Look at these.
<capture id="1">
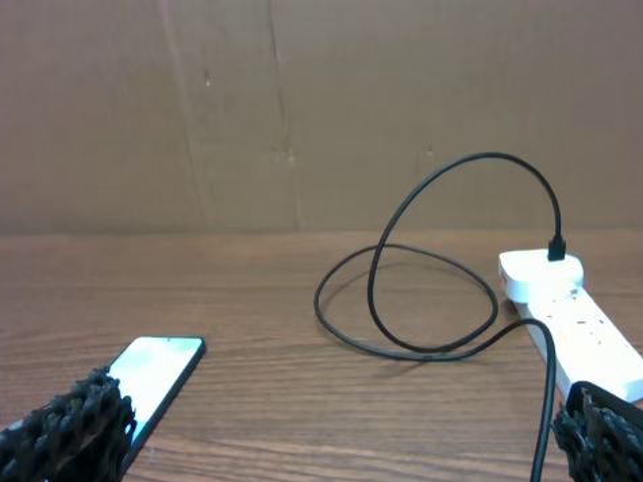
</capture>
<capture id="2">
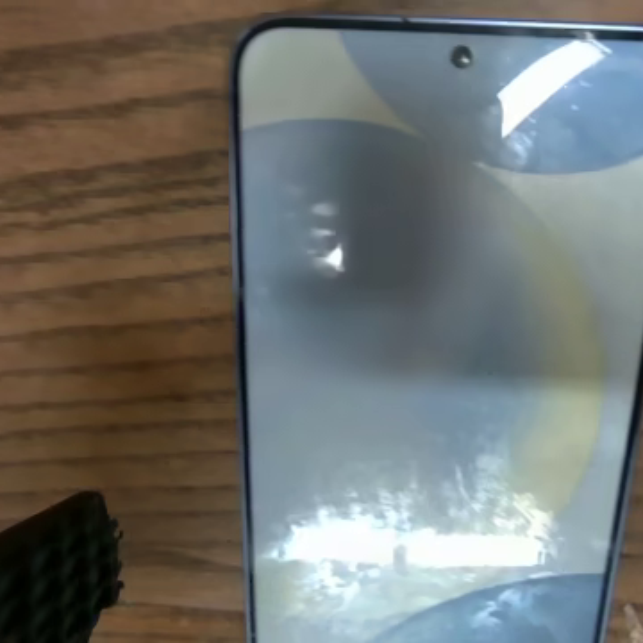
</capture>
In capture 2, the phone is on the right.
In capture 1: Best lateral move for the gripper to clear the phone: right.
